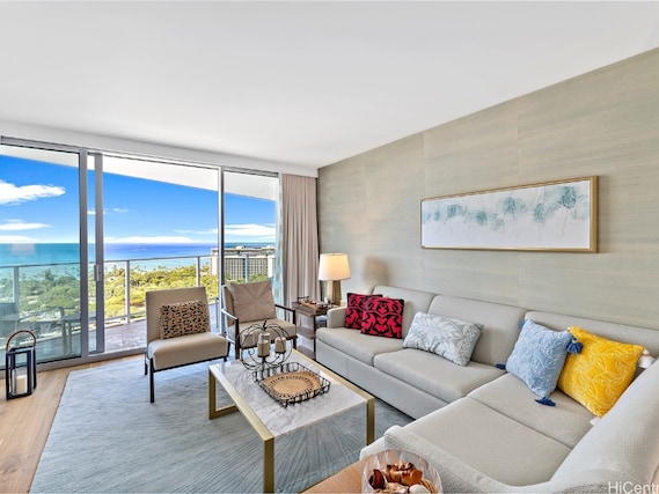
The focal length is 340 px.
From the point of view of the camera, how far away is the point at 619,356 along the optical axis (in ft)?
5.95

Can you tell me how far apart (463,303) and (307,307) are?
186 cm

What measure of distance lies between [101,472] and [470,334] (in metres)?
2.58

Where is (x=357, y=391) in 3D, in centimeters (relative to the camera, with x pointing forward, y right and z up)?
(219, 18, -94)

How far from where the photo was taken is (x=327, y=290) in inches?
164

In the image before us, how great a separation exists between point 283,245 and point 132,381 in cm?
238

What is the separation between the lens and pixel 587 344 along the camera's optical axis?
78.0 inches

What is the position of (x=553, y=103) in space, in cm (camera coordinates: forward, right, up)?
(249, 167, 107)

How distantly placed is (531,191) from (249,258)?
12.1 feet

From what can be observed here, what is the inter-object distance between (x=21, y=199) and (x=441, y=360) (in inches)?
168

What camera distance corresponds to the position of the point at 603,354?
73.3 inches

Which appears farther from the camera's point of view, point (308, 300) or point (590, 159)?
point (308, 300)

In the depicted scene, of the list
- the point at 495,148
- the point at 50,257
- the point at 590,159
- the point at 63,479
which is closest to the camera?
the point at 63,479

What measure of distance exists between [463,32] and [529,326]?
6.20 ft

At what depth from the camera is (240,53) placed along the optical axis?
2085mm

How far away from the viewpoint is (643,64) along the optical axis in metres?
2.08

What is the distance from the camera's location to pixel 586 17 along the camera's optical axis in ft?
5.80

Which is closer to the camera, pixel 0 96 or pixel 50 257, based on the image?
pixel 0 96

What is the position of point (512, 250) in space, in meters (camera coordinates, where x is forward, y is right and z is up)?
(2.76, 1.51, -0.03)

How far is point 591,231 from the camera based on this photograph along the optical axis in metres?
2.29

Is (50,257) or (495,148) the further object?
(50,257)

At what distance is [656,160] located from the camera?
2.04 metres

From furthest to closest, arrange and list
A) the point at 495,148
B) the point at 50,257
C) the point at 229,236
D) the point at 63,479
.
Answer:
1. the point at 229,236
2. the point at 50,257
3. the point at 495,148
4. the point at 63,479
